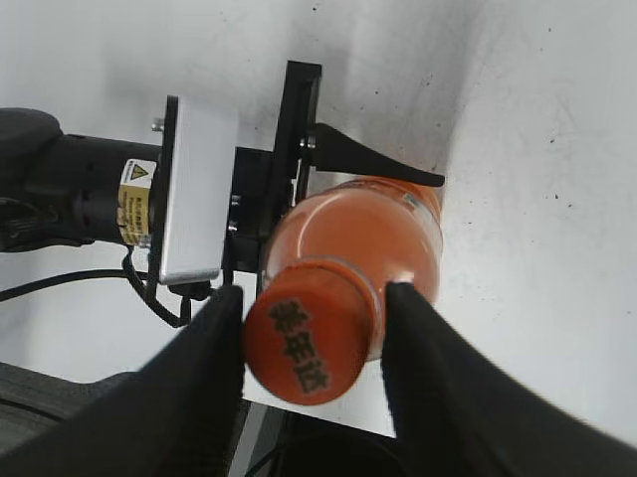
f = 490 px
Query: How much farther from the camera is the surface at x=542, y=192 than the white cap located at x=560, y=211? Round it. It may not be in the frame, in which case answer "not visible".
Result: not visible
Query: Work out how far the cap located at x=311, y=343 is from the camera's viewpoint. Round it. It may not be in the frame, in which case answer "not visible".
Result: 0.11 metres
